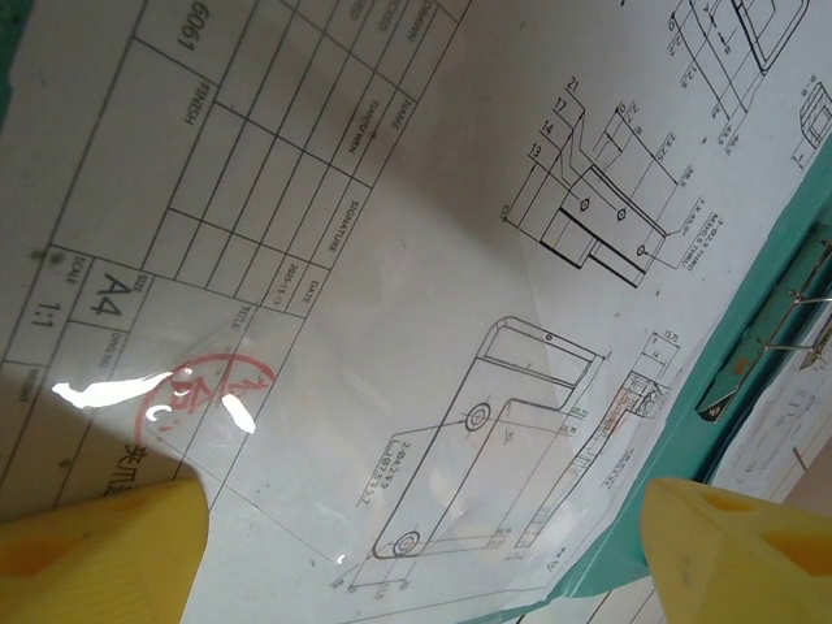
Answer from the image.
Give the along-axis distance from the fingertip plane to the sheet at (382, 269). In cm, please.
1.7

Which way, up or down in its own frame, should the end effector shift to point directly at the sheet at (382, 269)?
up

